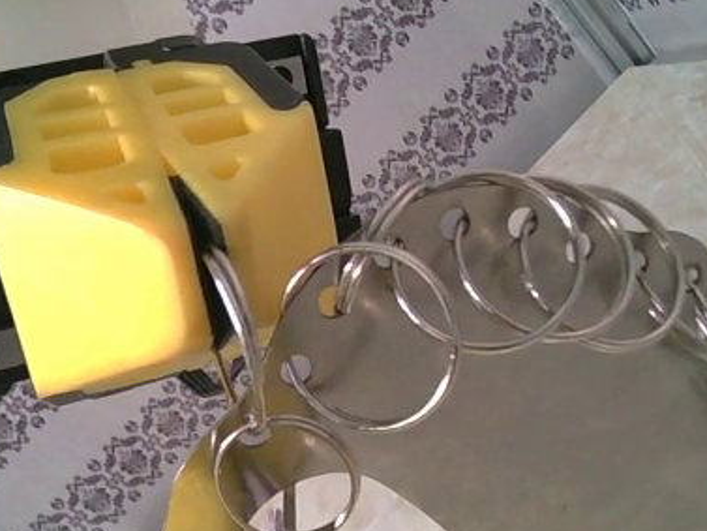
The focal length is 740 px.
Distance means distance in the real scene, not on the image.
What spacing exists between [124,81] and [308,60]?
6.0 centimetres

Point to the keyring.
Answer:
[443, 385]

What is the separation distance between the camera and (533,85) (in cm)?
79.4

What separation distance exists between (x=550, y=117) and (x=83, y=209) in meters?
0.77

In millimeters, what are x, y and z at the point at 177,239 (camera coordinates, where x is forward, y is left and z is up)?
(85, 21, 3)

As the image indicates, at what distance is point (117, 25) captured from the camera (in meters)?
0.15

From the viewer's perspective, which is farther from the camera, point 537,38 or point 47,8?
point 537,38

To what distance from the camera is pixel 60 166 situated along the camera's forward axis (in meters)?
0.10

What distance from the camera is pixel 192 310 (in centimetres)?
8.7

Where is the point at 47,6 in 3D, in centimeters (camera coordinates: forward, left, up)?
(14.7, 6.2, 5.3)

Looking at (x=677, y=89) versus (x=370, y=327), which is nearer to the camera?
(x=370, y=327)

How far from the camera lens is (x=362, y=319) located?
12.5 centimetres

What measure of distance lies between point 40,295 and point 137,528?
763 mm

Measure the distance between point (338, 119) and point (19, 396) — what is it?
42.9cm

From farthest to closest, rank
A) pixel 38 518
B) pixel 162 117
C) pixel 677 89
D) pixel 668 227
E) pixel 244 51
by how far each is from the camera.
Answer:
1. pixel 38 518
2. pixel 677 89
3. pixel 668 227
4. pixel 244 51
5. pixel 162 117

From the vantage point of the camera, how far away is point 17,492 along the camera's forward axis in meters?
0.73

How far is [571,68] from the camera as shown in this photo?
800mm

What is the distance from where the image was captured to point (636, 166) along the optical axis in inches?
24.28
